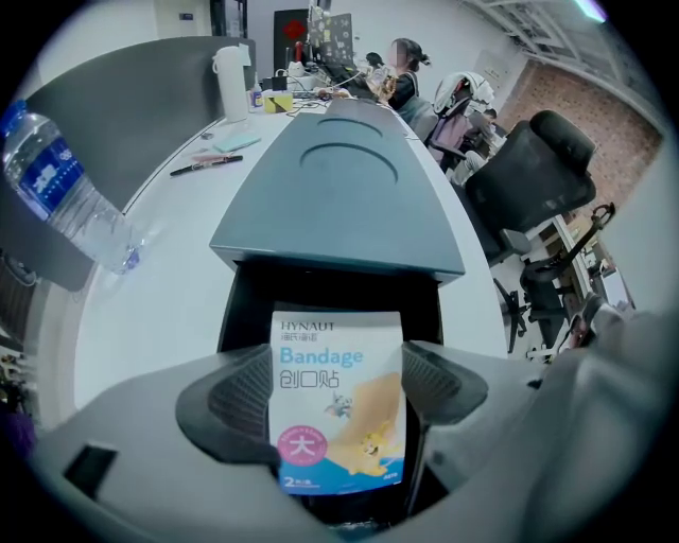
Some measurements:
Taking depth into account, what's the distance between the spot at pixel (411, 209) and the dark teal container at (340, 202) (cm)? 4.9 centimeters.
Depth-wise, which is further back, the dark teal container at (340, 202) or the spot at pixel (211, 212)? The spot at pixel (211, 212).
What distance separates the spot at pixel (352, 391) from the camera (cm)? 7.9 centimeters.
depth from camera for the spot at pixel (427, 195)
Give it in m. 0.109 meters.
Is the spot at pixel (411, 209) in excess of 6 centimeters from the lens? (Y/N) Y.
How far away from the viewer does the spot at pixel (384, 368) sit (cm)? 8.8 centimeters.
